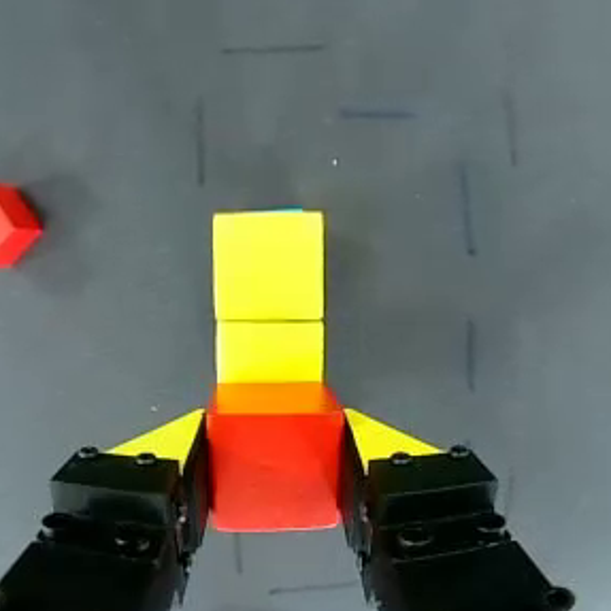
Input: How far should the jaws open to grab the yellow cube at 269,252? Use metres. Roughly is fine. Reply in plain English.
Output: The yellow cube at 269,252 has a width of 0.03 metres.
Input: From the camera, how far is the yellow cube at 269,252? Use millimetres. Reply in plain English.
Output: The distance from the camera to the yellow cube at 269,252 is 122 millimetres.
